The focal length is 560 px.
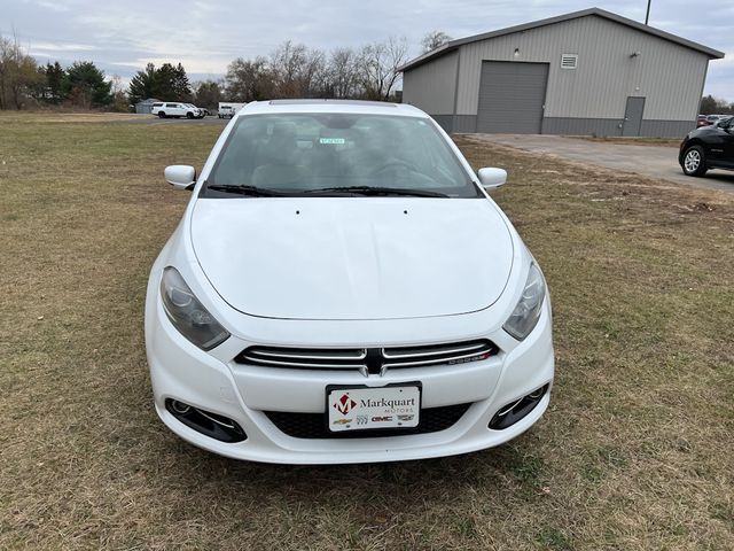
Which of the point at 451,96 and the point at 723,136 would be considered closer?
the point at 723,136

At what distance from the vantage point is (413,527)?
80.0 inches

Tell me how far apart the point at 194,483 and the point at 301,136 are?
2.03m

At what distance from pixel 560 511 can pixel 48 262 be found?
4.74m

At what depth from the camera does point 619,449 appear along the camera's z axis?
98.0 inches

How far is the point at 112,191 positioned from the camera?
8812mm

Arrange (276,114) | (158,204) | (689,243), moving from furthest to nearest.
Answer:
(158,204) → (689,243) → (276,114)

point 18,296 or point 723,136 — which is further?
point 723,136

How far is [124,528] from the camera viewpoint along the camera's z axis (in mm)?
1988

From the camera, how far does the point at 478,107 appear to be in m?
26.4

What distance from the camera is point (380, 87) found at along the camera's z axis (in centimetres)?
7681

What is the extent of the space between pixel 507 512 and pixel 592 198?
756cm

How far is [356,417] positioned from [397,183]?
1552 millimetres

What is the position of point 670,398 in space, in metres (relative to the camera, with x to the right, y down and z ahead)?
(1.58, 0.64, 2.90)

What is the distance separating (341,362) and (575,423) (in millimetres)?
1408

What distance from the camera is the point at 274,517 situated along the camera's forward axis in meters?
2.06

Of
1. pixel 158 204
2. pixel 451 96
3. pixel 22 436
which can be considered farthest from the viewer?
pixel 451 96

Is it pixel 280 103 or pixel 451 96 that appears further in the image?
pixel 451 96

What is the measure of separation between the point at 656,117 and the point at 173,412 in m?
31.0

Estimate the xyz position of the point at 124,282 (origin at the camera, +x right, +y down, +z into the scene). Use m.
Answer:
(-1.99, 0.06, 4.56)

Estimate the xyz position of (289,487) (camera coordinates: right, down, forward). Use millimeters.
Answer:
(-309, 845, 2223)

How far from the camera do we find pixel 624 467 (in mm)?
2365

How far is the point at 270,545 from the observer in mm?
1936
